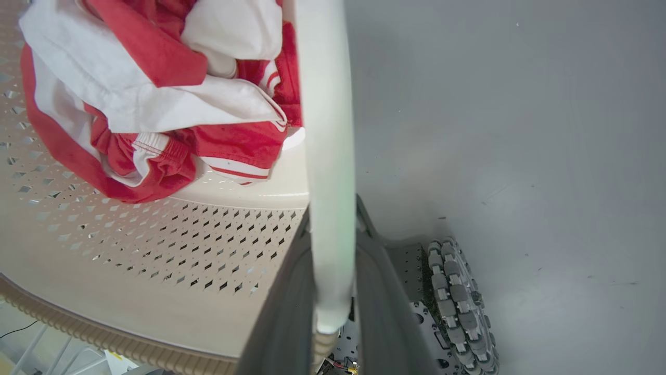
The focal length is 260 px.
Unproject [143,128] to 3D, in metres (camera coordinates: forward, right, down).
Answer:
(0.181, -0.133, -0.041)

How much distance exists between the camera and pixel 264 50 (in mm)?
167

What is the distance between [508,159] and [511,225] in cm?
11.2

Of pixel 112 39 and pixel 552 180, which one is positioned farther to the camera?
pixel 552 180

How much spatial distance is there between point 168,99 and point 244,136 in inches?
2.35

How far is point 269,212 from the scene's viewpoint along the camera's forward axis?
0.823ft

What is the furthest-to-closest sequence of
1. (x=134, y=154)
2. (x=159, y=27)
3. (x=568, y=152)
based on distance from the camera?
(x=568, y=152), (x=134, y=154), (x=159, y=27)

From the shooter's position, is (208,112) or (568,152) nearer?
(208,112)

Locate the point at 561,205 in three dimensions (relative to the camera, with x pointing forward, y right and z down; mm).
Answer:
(380, 355, 32)

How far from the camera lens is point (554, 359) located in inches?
18.76

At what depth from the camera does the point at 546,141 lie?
0.37 m

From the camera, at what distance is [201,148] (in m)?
0.21

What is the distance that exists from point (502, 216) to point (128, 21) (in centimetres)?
50.3

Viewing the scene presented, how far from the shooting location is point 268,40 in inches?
6.53

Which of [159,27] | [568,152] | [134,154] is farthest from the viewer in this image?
[568,152]

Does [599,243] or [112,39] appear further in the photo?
[599,243]

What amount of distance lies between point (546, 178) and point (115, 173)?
53.9 centimetres

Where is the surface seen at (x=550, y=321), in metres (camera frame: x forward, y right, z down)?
(0.452, 0.407, 0.251)

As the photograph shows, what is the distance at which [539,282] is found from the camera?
432mm

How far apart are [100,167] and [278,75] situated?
0.17 meters

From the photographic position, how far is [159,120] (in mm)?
179

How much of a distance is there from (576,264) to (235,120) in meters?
0.55

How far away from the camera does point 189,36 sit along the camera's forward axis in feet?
0.49
